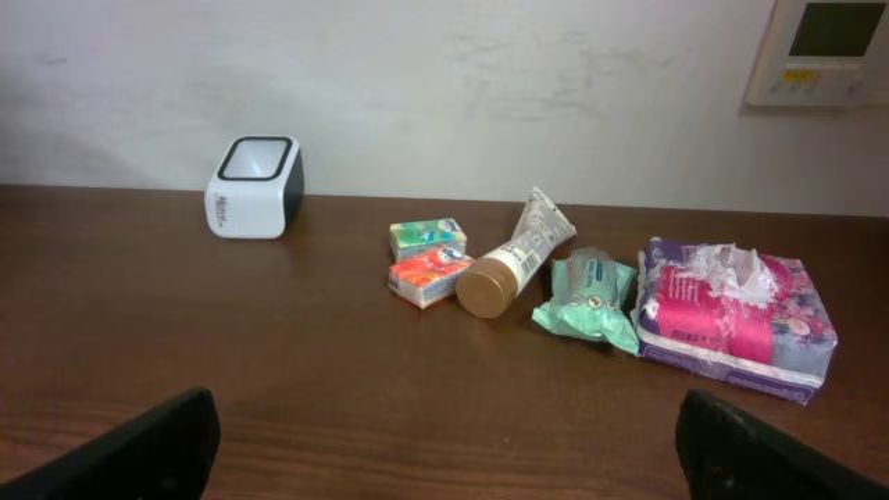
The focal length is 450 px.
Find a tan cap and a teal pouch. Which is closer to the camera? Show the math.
Tan cap: pixel (486, 284), depth ≈ 38.7 cm
Teal pouch: pixel (581, 314), depth ≈ 34.9 cm
Compare the depths: 34.9 < 38.7
Answer: teal pouch
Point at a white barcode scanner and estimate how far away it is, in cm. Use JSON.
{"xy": [257, 185], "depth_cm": 50.1}
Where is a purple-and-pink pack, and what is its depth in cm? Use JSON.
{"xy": [729, 314], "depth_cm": 31.3}
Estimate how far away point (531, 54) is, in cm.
54.6
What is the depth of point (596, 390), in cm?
32.3
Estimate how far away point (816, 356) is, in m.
0.296
